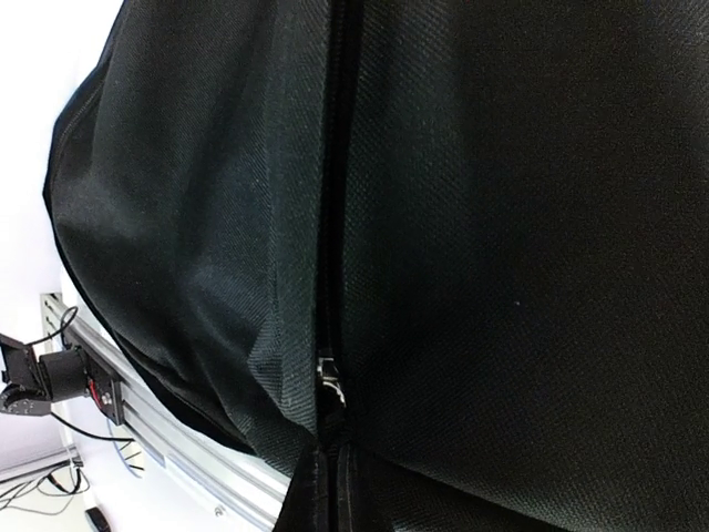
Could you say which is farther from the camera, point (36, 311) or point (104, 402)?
point (36, 311)

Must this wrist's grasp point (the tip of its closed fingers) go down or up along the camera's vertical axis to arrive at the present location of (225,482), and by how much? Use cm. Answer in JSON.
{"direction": "down", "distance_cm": 12.5}

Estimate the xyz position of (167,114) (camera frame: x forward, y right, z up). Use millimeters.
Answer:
(175, -94, 80)

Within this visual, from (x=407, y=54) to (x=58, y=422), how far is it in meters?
0.77

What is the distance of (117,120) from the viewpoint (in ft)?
0.62

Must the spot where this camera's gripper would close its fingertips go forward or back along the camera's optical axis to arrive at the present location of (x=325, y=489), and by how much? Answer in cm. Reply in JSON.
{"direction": "back", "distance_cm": 2.1}

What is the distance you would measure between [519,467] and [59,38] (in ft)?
2.42

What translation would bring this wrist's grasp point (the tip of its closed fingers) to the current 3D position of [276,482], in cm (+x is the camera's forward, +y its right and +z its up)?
(14.3, -5.2, -10.1)

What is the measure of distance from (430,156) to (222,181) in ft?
0.32

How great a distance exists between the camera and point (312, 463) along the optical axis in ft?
0.27

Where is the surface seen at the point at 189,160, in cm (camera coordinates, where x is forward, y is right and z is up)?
(17.1, -7.6, 5.2)

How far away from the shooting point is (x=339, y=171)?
12.0 cm

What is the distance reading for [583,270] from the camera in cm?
9.0

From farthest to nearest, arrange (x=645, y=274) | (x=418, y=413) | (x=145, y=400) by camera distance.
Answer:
(x=145, y=400) → (x=418, y=413) → (x=645, y=274)

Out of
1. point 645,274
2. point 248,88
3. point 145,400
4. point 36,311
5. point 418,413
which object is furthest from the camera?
point 36,311

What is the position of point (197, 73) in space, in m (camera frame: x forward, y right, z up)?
(0.160, -0.072, 0.094)

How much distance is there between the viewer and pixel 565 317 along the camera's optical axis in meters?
0.09

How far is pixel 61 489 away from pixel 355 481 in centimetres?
81.4

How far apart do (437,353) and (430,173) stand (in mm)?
54

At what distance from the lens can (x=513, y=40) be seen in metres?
0.09

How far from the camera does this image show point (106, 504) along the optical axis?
1.611 ft

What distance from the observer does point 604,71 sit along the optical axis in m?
0.08

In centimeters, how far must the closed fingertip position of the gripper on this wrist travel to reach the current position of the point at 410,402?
3.0

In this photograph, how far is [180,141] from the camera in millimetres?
173

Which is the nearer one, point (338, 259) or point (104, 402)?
point (338, 259)

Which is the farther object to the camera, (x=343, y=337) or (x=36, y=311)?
(x=36, y=311)

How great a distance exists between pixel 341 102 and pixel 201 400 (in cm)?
17.0
